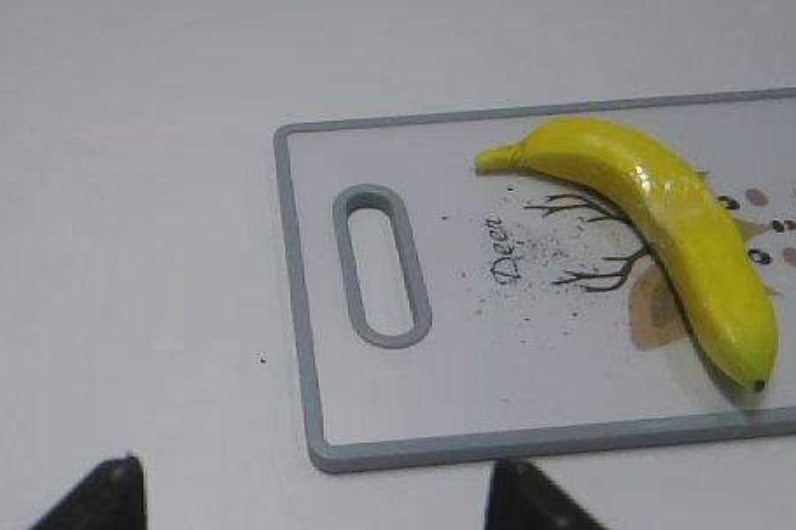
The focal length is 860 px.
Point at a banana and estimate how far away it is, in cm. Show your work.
Position in the image: (604, 156)
Opposite edges: (537, 129), (776, 326)
Apparent span = √((776 - 537)² + (326 - 129)²) = 310 px
Physical span ≈ 16.0 cm
Depth = focal length · physical span / apparent span = 860 · 16.0 / 310 = 44.4 cm
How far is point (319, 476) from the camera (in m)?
0.38
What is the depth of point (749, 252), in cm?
44.6
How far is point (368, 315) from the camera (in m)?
0.43
